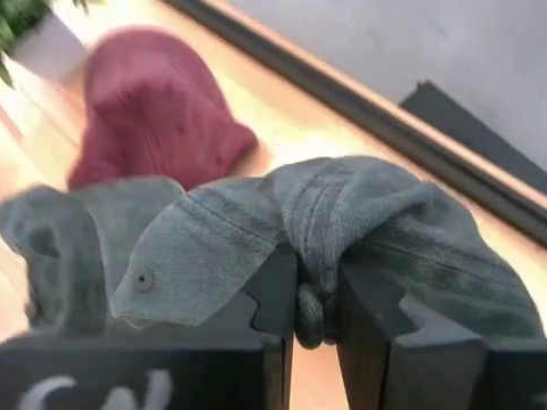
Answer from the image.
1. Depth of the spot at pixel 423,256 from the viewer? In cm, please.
The depth is 10.1 cm.
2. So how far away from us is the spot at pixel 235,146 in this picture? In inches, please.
13.4 in.
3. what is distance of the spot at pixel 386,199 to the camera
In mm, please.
It's 98 mm away.
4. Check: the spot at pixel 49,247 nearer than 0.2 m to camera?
No
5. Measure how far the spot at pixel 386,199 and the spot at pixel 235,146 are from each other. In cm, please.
approx 25.7 cm
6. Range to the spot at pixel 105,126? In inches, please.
Depth: 14.1 in.
